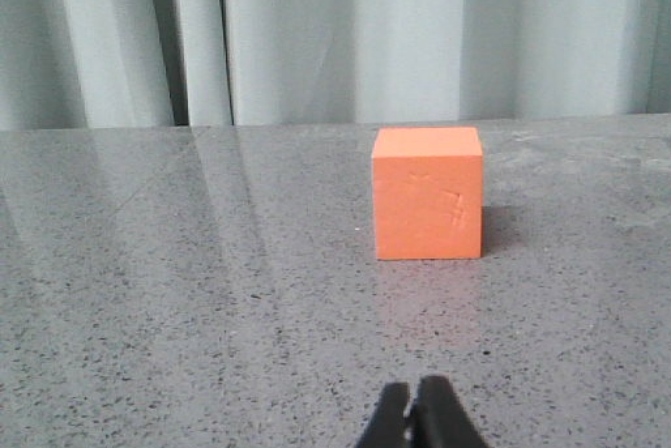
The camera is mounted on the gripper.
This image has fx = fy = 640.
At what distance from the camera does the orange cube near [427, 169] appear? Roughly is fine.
about 34 cm
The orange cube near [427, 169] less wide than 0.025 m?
nope
